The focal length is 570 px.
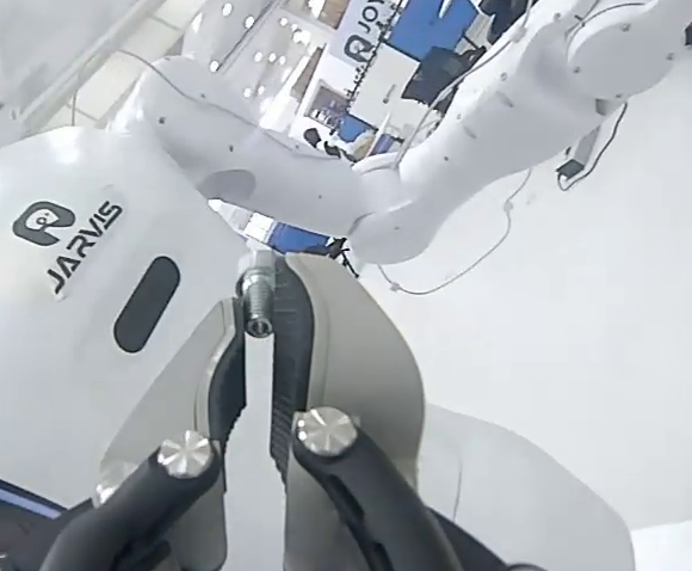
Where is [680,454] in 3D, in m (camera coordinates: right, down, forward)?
(0.789, 0.398, 1.486)

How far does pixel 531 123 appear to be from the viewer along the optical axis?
0.546m

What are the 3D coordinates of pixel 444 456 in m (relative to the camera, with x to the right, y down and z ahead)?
(0.080, 0.133, 0.468)

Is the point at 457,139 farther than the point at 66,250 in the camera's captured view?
Yes

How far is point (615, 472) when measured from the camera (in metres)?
1.626

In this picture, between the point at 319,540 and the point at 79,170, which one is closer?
the point at 319,540

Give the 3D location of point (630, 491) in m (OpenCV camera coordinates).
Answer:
(0.712, 0.513, 1.555)

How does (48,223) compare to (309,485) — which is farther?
(48,223)

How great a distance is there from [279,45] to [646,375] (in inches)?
227.13

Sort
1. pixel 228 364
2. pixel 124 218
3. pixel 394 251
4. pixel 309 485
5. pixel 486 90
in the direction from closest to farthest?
pixel 309 485 → pixel 228 364 → pixel 124 218 → pixel 486 90 → pixel 394 251

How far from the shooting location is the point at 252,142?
569mm

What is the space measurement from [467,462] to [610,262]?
5.826 feet

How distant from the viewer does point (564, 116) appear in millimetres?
534

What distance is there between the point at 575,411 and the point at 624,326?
0.287 meters

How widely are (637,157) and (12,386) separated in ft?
7.637

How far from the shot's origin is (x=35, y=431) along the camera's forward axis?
0.283 metres

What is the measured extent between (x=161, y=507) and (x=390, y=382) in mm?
47

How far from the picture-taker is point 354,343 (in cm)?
10.8

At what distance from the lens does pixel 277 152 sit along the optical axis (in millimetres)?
594

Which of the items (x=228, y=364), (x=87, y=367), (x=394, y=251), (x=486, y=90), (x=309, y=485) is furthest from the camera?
(x=394, y=251)

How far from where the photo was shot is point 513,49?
0.519m

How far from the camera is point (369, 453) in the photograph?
8.7 centimetres

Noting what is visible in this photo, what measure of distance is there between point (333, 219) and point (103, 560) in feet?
2.005
